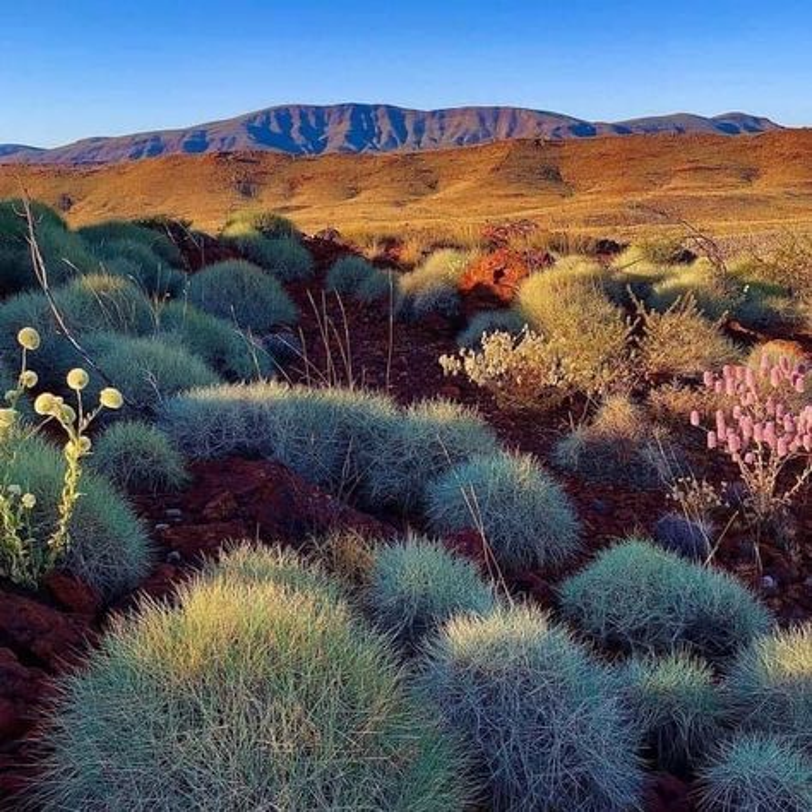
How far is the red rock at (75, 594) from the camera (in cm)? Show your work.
Opposite edges: (47, 575), (97, 614)
True size ~ 21.0 cm
Apparent size = sqrt((97 - 47)**2 + (614 - 575)**2) = 63 px
Focal length ~ 980 px
Distance = focal length * true size / apparent size = 980 * 21.0 / 63 = 326.7 cm
